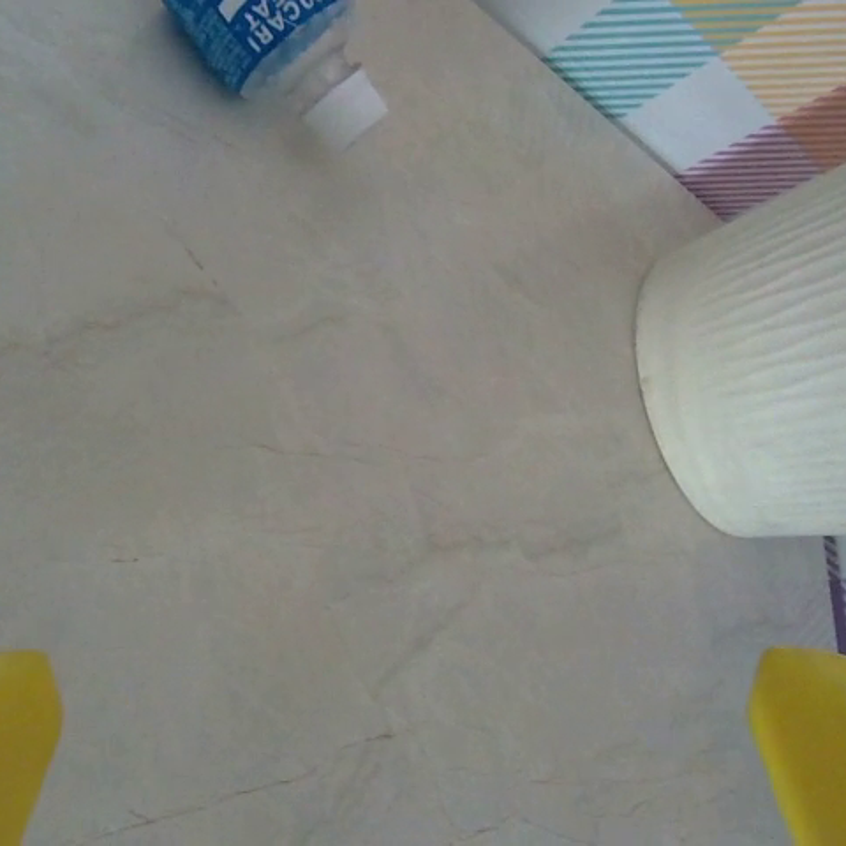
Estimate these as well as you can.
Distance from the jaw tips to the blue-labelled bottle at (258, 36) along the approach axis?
21.3 cm more.
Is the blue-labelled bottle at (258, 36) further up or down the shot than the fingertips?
In the shot, the blue-labelled bottle at (258, 36) appears further up.
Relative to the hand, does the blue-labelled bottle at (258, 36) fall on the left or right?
My answer: left.
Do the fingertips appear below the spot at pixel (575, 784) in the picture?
No.
